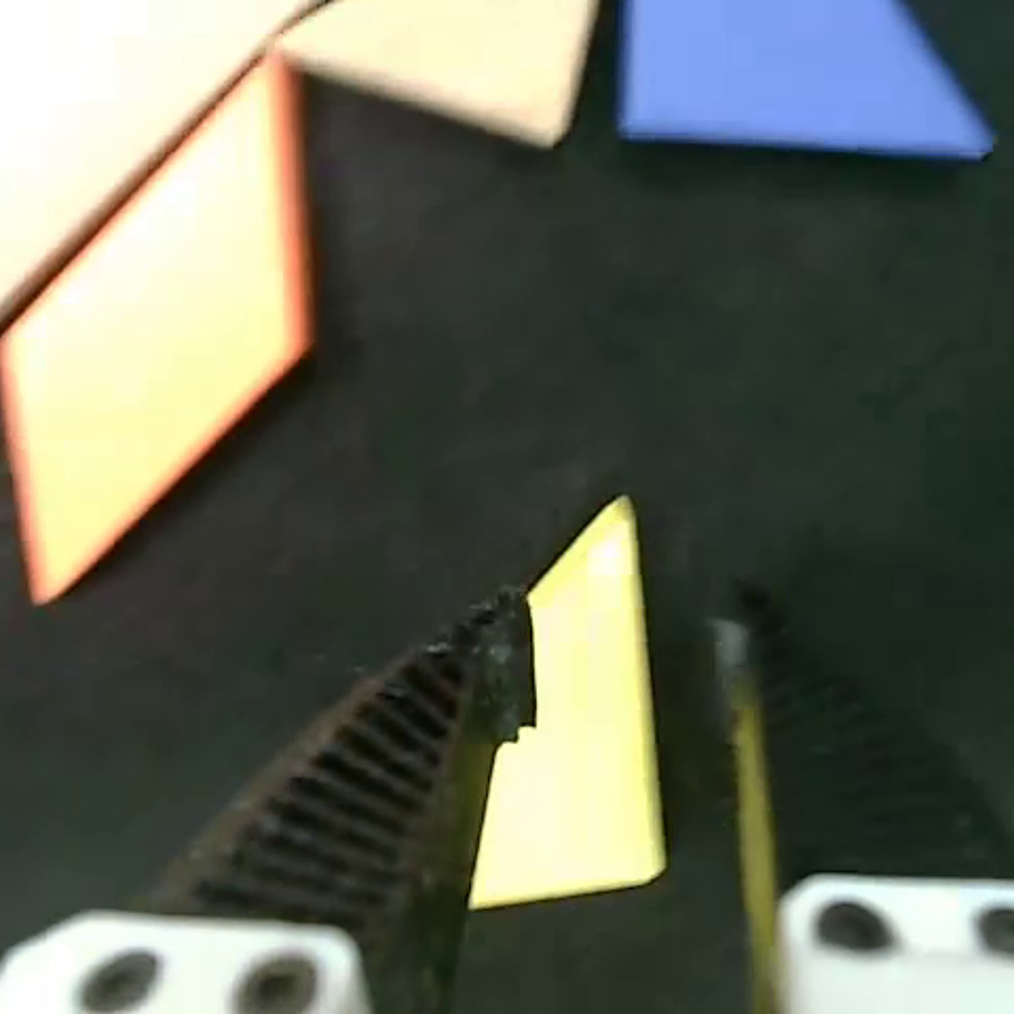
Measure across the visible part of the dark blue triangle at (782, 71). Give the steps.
Physical span ≈ 4.7 cm
Opposite edges: (618, 61), (955, 82)
Span in the image = √((955 - 618)² + (82 - 61)²) = 338 px
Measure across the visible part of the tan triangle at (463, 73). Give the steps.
Physical span ≈ 3.3 cm
Opposite edges: (311, 73), (581, 73)
Span in the image = 581 - 311 = 270 px
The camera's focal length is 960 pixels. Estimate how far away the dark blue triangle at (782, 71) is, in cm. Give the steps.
Depth = focal length · physical span / span in the image = 960 · 4.7 / 338 = 13.3 cm
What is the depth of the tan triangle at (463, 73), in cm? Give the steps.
Depth = focal length · physical span / span in the image = 960 · 3.3 / 270 = 11.7 cm
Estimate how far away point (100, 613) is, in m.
0.139
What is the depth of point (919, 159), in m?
0.138
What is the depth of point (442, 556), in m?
0.145
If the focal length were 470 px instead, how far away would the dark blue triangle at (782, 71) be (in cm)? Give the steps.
Depth = focal length · physical span / span in the image = 470 · 4.7 / 338 = 6.5 cm
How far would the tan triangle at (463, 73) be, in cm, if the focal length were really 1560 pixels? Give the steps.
Depth = focal length · physical span / span in the image = 1560 · 3.3 / 270 = 19.1 cm
